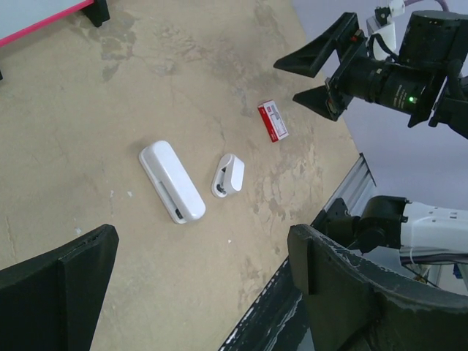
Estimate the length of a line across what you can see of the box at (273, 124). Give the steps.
Real span ≈ 7.2 cm
Edges: (265, 102), (280, 139)
Span in pixels = √((280 - 265)² + (139 - 102)²) = 40 px
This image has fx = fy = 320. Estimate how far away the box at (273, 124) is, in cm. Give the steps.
Depth = focal length × real span / span in pixels = 320 × 7.2 / 40 = 57.6 cm
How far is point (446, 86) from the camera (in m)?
0.37
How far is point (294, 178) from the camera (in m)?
0.60
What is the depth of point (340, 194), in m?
0.70
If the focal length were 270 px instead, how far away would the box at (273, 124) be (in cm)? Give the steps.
Depth = focal length × real span / span in pixels = 270 × 7.2 / 40 = 48.6 cm
